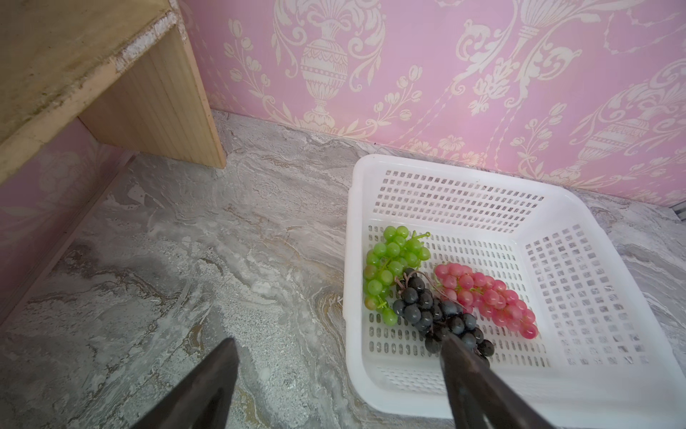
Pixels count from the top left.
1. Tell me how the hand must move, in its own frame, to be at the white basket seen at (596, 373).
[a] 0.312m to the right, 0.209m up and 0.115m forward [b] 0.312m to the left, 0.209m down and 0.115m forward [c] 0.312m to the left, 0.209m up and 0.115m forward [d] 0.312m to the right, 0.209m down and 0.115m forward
[d] 0.312m to the right, 0.209m down and 0.115m forward
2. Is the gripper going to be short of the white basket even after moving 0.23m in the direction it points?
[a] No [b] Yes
[a] No
